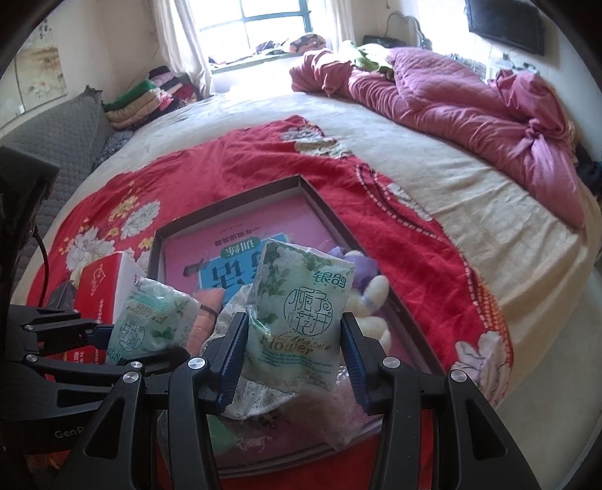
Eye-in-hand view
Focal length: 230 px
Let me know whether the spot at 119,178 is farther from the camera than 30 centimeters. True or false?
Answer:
True.
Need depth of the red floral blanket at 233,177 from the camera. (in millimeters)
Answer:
402 millimeters.
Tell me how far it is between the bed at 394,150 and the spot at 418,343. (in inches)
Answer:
15.4 inches.
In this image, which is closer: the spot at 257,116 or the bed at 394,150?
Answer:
The bed at 394,150.
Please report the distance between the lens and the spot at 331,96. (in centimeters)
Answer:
75.4 centimeters.
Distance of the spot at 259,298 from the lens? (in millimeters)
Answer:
113 millimeters.
